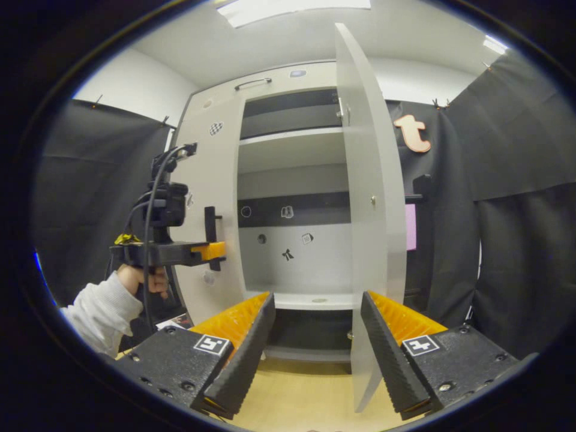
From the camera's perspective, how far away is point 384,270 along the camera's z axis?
0.12 m

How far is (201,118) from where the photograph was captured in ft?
1.54

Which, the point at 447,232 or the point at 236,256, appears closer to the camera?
the point at 236,256

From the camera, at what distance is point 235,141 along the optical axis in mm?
420

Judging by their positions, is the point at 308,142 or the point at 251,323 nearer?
the point at 251,323

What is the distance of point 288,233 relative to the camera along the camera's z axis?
0.71 m

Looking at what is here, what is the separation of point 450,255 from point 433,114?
0.97 meters

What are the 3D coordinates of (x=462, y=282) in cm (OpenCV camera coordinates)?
(96.7, 43.1, 68.4)

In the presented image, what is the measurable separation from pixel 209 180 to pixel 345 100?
35.7 centimetres

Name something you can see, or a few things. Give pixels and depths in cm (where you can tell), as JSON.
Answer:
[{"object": "light panel", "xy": [291, 9]}, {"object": "shelf", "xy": [291, 147], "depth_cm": 48.2}, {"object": "dark handle", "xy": [420, 186], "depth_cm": 13.6}, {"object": "pale wood floor", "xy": [303, 396]}, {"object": "pale sleeve", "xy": [96, 312]}, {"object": "cabinet", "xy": [267, 90], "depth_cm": 43.1}]

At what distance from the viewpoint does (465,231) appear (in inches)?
27.27

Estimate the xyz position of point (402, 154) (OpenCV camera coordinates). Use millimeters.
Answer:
(590, -377, 830)

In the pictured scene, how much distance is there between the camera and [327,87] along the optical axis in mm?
392

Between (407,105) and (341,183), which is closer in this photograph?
(341,183)

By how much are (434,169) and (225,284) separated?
1.09 metres

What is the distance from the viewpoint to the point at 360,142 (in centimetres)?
19.2

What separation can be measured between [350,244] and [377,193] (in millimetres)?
541

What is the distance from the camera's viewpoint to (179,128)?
495mm
